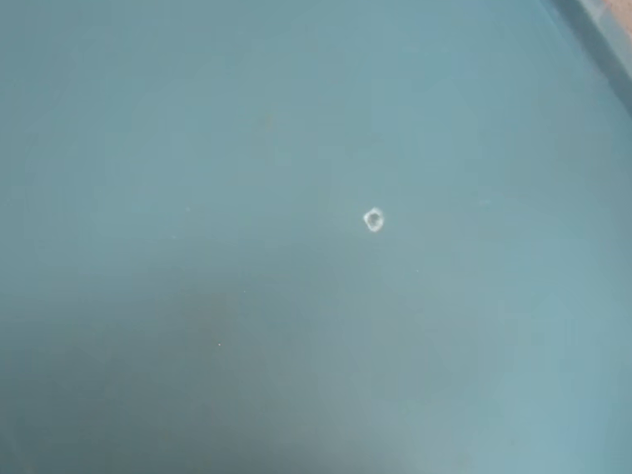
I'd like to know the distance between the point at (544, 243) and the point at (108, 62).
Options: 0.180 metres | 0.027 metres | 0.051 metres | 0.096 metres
0.096 metres
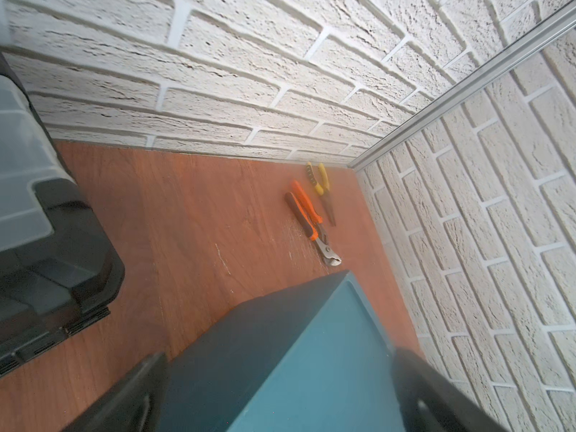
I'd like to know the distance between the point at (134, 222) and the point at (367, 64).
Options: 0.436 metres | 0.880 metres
0.436 metres
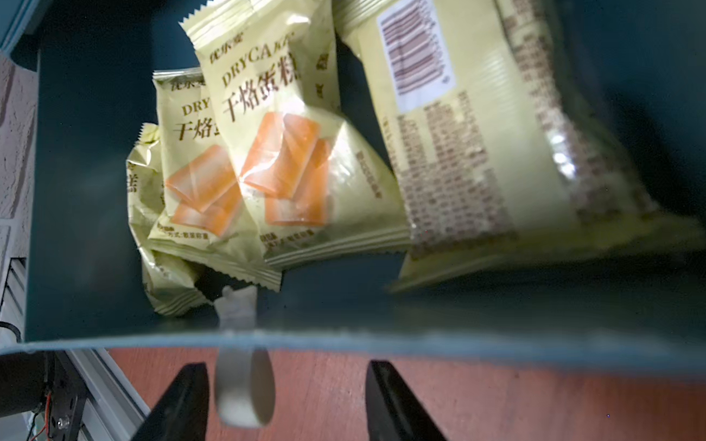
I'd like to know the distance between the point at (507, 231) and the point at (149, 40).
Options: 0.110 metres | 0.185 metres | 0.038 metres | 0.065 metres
0.185 metres
